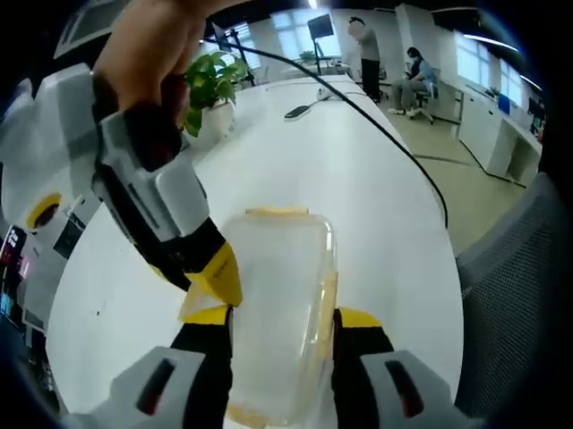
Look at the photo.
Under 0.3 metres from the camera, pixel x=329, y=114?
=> no
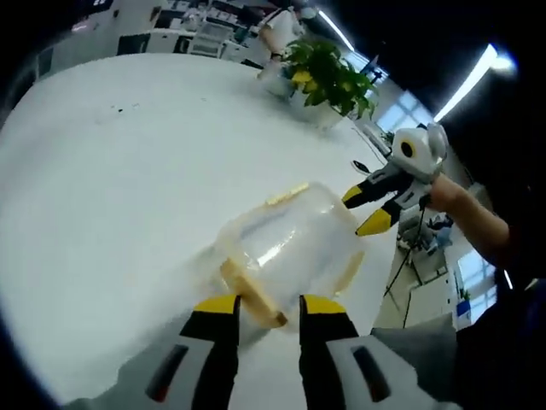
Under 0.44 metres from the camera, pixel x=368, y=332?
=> yes
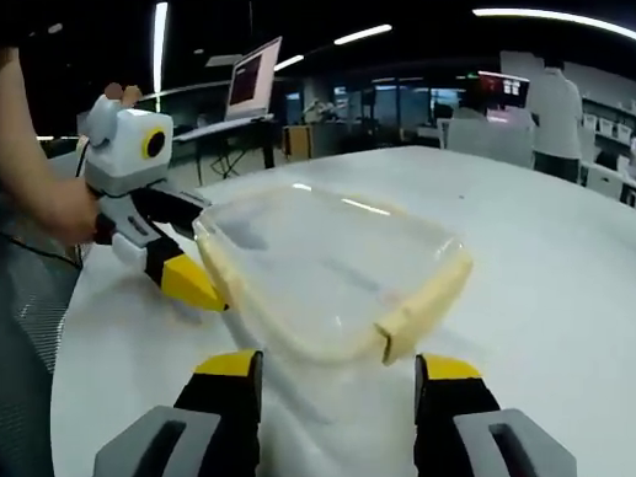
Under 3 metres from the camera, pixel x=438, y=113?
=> no
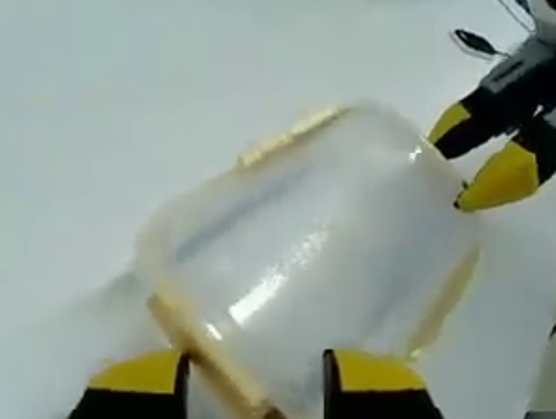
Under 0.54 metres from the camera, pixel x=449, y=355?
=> yes
